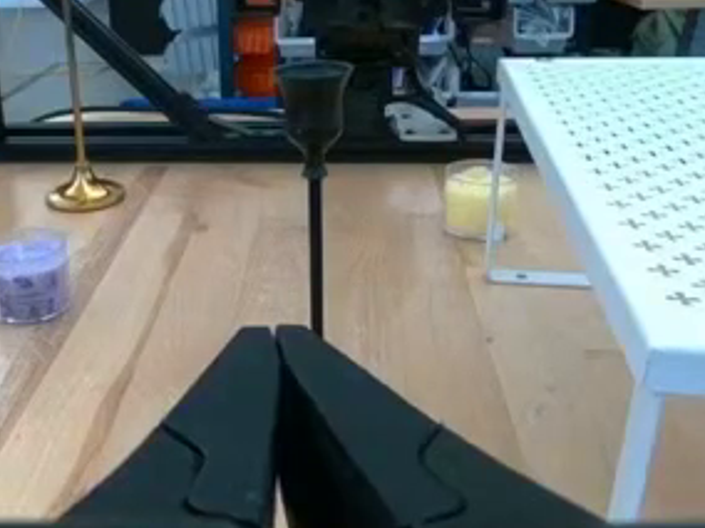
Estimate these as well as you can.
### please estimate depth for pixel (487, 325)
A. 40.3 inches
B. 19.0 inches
B. 19.0 inches

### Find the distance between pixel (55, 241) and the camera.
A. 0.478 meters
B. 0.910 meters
A. 0.478 meters

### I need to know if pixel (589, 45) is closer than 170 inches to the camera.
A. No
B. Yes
B. Yes

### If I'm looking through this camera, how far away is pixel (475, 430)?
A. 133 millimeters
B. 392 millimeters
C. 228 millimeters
B. 392 millimeters

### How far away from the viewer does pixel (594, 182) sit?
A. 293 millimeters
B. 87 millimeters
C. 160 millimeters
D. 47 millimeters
A. 293 millimeters

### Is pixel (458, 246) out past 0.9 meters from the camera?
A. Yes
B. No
B. No

